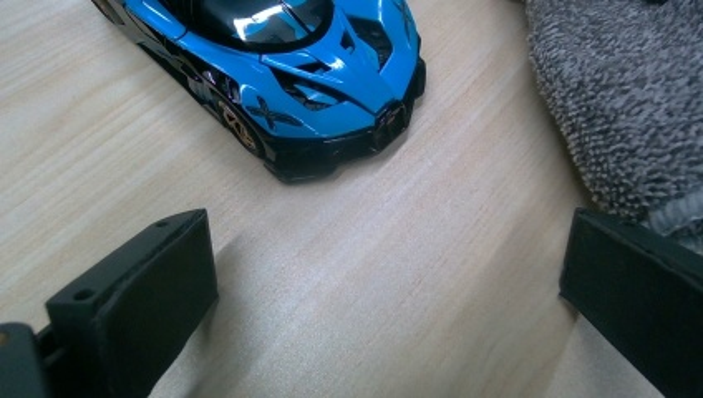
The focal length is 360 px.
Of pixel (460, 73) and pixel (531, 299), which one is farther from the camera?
Pixel (460, 73) is the farther one.

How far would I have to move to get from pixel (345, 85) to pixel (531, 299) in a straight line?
My estimate is 7.9 cm.

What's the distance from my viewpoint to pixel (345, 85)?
It's 10.4 cm away.

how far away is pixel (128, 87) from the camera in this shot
Close to 13.0 cm.

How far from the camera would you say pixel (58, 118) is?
Looks like 12.3 cm.

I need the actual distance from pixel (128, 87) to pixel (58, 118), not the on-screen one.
Approximately 2.5 cm.

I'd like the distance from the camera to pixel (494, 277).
Somewhere near 10.0 cm.

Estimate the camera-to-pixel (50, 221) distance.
Estimated at 10.6 cm.

